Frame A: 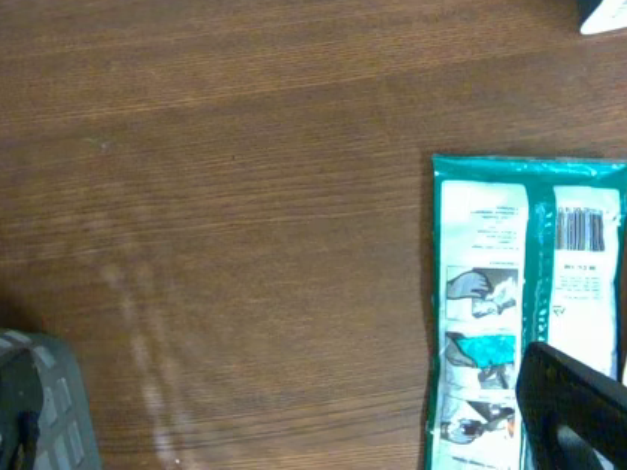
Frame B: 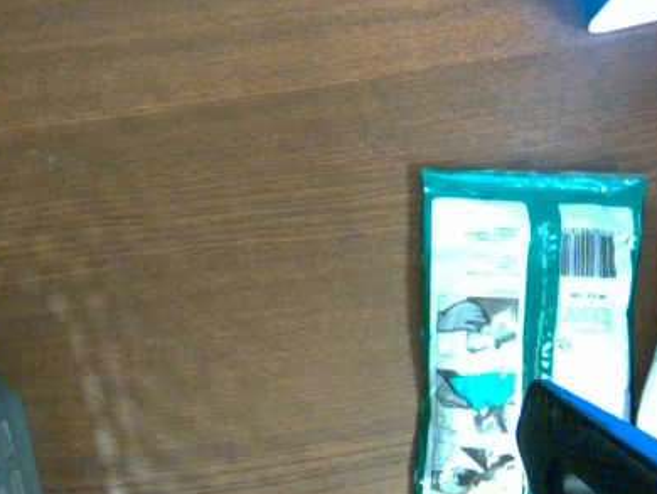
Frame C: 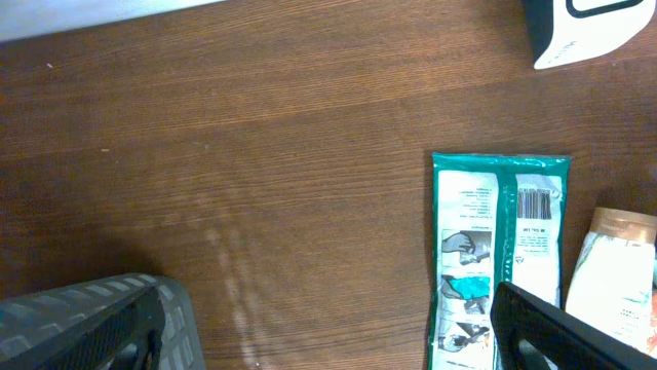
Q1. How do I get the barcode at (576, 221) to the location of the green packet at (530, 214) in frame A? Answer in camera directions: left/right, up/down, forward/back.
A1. Left: 0.033 m, up: 0.005 m, forward: 0.001 m

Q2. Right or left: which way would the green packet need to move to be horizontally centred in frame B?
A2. Left

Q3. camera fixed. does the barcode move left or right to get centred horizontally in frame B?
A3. Left

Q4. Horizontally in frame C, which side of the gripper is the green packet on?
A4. Right

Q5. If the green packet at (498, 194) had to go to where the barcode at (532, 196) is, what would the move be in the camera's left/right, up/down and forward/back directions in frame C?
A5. Right: 0.035 m, down: 0.003 m, back: 0.001 m

